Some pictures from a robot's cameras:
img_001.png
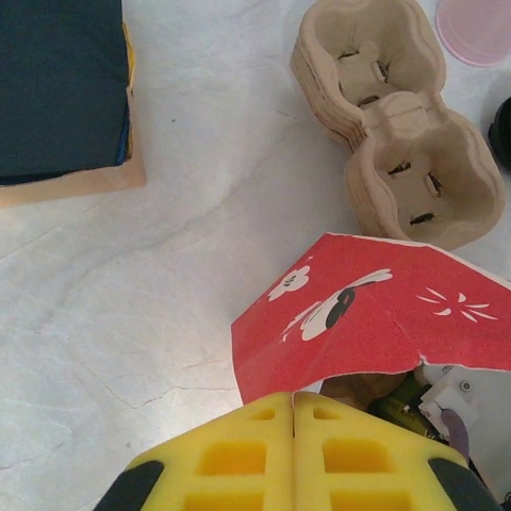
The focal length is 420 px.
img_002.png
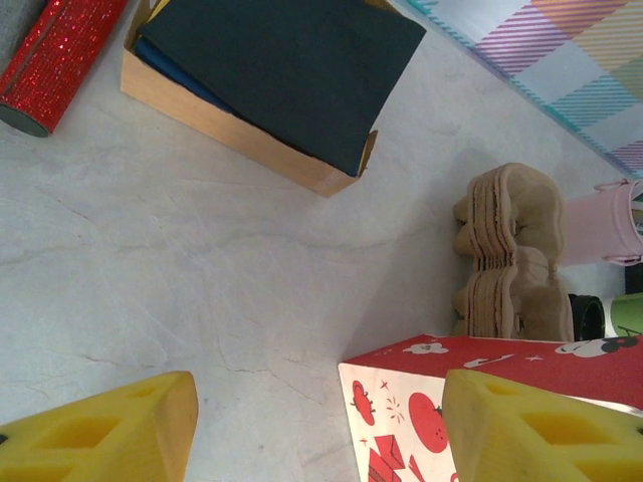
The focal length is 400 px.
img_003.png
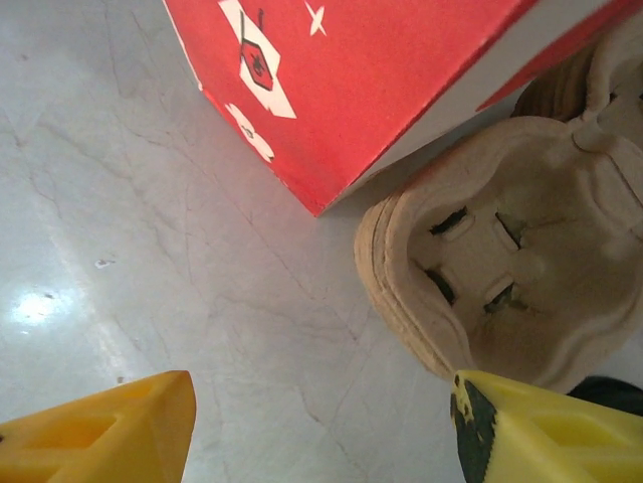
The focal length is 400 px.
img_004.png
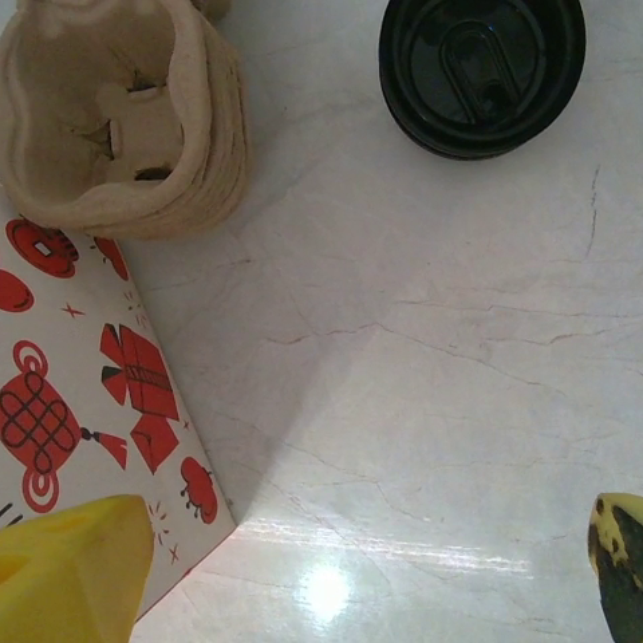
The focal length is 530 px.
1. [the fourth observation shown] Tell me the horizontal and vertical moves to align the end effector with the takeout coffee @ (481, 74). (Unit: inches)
Right: 2.1 inches, then up: 2.7 inches
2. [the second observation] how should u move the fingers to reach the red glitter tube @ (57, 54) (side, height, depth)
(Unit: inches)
Left: 7.0 inches, then up: 2.8 inches, then forward: 9.1 inches
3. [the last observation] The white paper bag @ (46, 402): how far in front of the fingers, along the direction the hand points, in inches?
Approx. 3.9 inches
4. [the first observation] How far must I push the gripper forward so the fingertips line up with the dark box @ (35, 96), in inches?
Approx. 10.4 inches
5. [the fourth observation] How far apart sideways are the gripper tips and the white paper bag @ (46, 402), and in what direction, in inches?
Left: 4.8 inches
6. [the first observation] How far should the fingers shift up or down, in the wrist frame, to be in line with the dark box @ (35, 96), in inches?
Up: 1.7 inches
